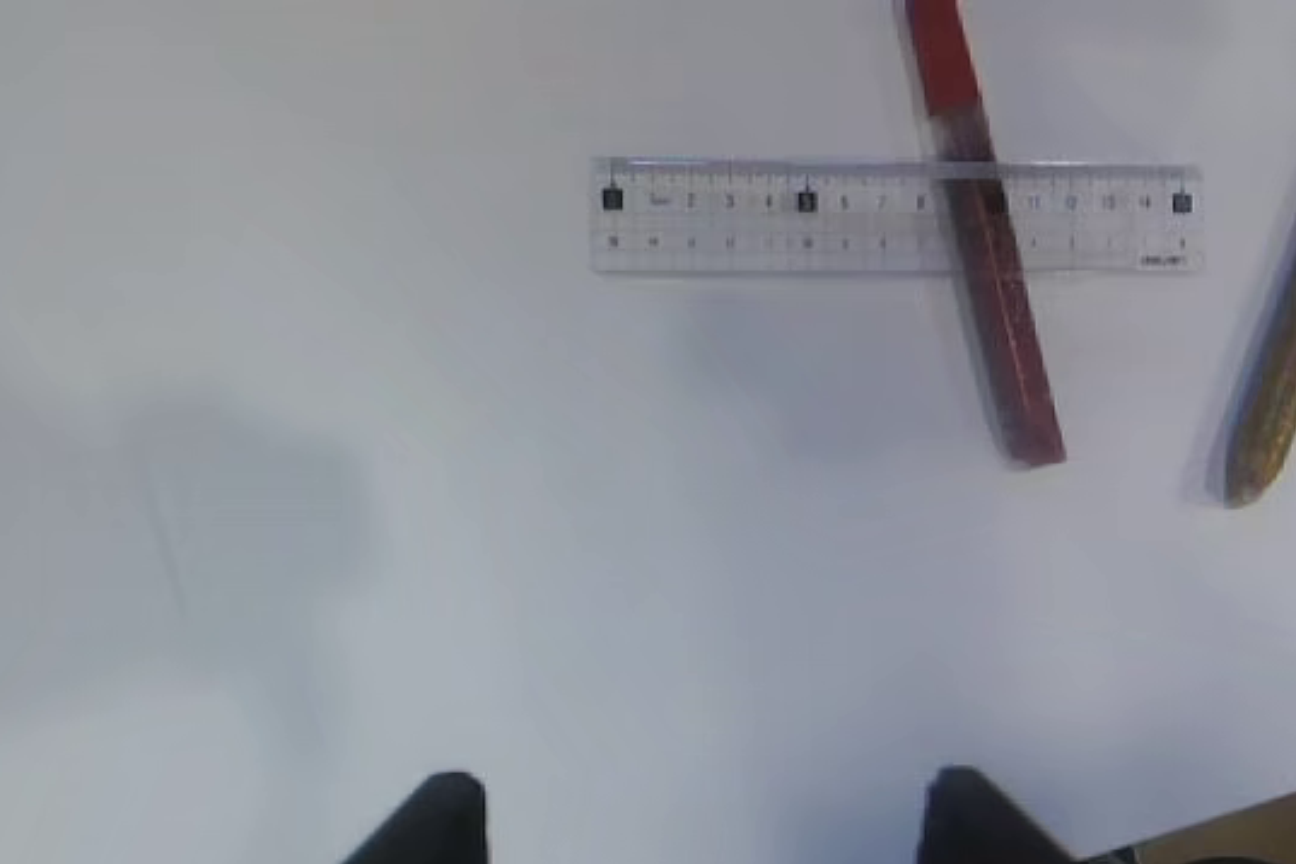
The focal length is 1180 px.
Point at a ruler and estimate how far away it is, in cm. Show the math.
Pixel: (708, 218)
Endpoints: (592, 216), (1203, 216)
Apparent size = 1203 - 592 = 611 px
Real size: about 16.3 cm
Depth = focal length * real size / apparent size = 1180 * 16.3 / 611 = 31.5 cm
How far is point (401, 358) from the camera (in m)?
0.30
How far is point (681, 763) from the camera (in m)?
0.31
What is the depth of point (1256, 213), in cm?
34.9
